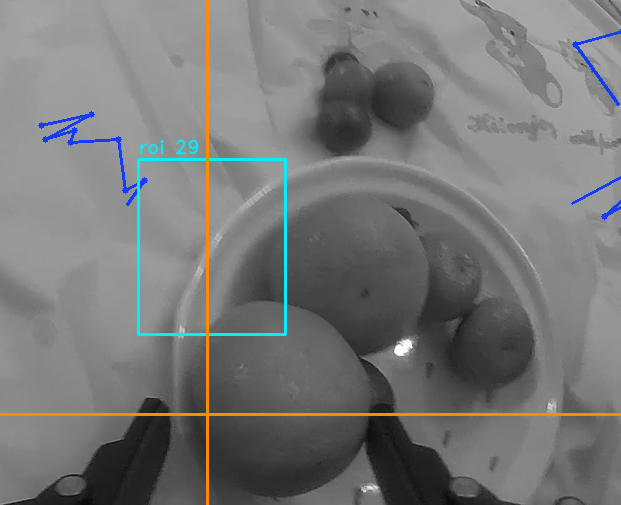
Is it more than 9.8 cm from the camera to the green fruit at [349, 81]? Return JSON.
{"result": true}
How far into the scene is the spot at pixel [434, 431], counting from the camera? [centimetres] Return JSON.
{"result_cm": 17.3}
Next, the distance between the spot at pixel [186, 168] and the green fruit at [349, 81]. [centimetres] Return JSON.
{"result_cm": 10.7}
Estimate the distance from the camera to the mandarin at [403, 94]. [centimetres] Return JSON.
{"result_cm": 22.2}
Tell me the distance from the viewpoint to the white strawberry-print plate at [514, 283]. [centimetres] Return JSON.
{"result_cm": 20.1}
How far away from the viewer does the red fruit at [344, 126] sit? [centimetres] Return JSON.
{"result_cm": 20.3}
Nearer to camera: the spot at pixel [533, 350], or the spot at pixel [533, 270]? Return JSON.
{"result": "spot at pixel [533, 350]"}
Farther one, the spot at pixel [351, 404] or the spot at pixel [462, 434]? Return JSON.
{"result": "spot at pixel [462, 434]"}
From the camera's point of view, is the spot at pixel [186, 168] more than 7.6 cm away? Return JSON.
{"result": true}
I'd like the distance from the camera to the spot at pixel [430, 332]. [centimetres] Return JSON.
{"result_cm": 19.1}
